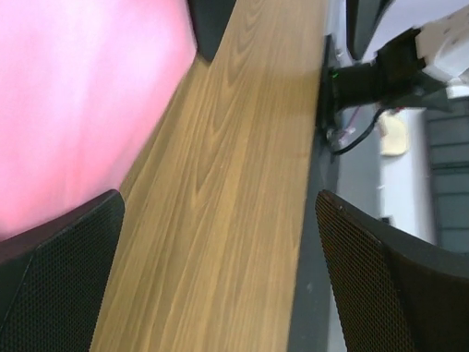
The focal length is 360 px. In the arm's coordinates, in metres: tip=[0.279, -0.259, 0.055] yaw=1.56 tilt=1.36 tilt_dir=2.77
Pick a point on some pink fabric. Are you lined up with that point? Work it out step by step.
Pink fabric: pixel (65, 45)
Where the gripper would land, going straight down: (134, 200)
Offset right in the image ~ -0.049 m
Offset up in the image ~ 0.056 m
Image right, in the arm's axes = (cos(yaw), sin(yaw)) = (cos(1.56), sin(1.56)) = (0.011, 1.000)
Image up, in the arm's axes = (-sin(yaw), cos(yaw)) = (-1.000, 0.011)
Move = offset right * image right + offset up * image up = -0.049 * (0.011, 1.000) + 0.056 * (-1.000, 0.011) = (-0.057, -0.048) m
Target = tip + move = (0.279, -0.259) + (-0.057, -0.048) = (0.222, -0.307) m
Distance to move = sqrt((-0.057)**2 + (-0.048)**2) = 0.075 m
Lined up (within 0.02 m)? 0.075 >= 0.02, so no
